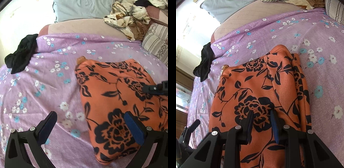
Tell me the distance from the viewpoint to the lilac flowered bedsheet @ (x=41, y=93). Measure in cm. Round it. I'd say 22 cm.
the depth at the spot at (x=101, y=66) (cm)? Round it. It's roughly 25 cm from the lens.
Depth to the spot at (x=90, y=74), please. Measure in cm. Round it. Roughly 20 cm.
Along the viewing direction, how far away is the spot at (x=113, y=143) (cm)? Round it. It's roughly 8 cm from the lens.
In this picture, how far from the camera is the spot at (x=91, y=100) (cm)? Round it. Somewhere near 14 cm.
